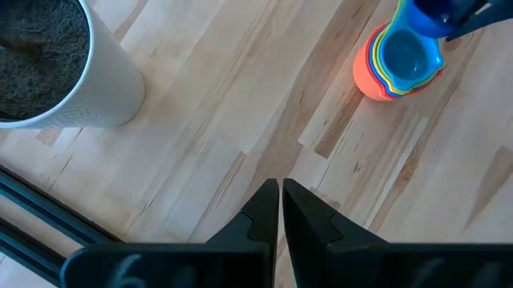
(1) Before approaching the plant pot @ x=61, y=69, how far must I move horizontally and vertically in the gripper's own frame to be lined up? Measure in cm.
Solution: left by 17.9, up by 4.3
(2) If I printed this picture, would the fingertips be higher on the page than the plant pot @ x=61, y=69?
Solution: no
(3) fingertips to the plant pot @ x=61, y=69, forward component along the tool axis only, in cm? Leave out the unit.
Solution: 13.2
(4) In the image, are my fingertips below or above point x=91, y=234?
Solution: above
